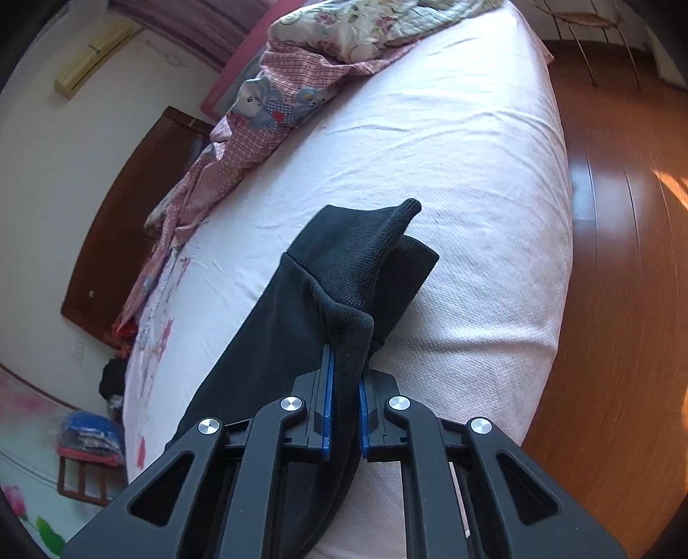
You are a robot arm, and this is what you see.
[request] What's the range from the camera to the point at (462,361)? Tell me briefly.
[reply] The point at (462,361) appears at a camera distance of 5 inches.
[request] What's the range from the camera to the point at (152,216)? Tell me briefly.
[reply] The point at (152,216) appears at a camera distance of 49 inches.
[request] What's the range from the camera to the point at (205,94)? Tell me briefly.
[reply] The point at (205,94) appears at a camera distance of 63 inches.
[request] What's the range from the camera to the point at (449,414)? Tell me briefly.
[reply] The point at (449,414) appears at a camera distance of 4 inches.
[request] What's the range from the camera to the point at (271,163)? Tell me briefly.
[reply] The point at (271,163) appears at a camera distance of 18 inches.
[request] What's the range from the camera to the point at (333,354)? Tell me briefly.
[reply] The point at (333,354) appears at a camera distance of 4 inches.
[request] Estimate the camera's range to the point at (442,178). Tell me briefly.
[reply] Relative to the camera, the point at (442,178) sits at a depth of 7 inches.
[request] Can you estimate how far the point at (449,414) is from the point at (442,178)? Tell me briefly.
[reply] Taking depth into account, the point at (442,178) and the point at (449,414) are 6 inches apart.
